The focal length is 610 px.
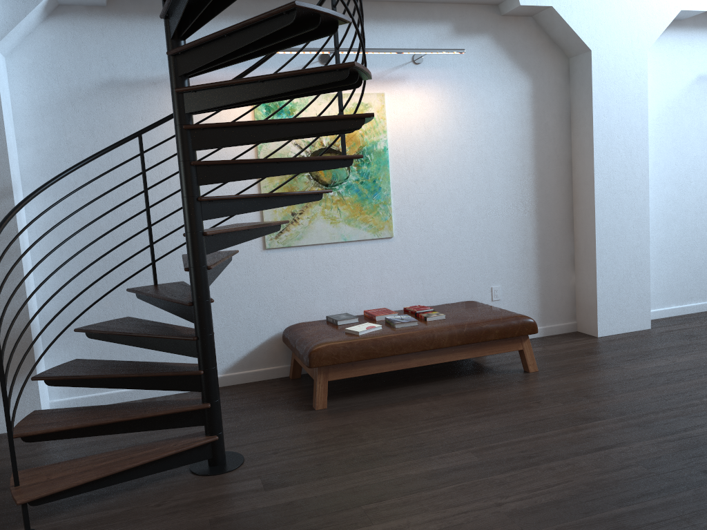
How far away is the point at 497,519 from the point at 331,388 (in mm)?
2118

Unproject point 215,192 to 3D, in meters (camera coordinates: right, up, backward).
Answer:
(-1.06, 0.56, -4.73)

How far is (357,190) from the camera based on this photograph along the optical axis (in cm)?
507

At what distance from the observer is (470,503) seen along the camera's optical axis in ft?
9.23

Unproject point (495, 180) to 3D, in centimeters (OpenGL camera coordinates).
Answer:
(127, 75, -546)

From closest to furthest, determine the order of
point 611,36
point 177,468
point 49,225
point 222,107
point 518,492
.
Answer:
point 518,492 < point 222,107 < point 177,468 < point 49,225 < point 611,36

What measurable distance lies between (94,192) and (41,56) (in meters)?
0.99

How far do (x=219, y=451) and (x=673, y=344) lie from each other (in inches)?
154

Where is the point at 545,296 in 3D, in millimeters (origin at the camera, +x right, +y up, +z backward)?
(1793, -294, -5731)

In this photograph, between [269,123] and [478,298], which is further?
[478,298]

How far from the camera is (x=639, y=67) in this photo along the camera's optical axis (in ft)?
17.9

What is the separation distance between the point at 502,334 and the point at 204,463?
7.66ft

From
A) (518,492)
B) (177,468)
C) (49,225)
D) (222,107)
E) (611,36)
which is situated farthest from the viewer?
(611,36)

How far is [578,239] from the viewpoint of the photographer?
5720 millimetres

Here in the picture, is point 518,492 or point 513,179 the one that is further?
point 513,179

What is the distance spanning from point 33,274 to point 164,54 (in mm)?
1859

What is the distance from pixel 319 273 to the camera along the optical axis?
5.04 meters

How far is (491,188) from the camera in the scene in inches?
215

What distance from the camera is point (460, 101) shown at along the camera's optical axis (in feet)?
17.4

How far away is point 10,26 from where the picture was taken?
13.0 feet

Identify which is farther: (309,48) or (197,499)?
(309,48)

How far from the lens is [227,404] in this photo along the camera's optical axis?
4421 mm

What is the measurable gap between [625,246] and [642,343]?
90 centimetres
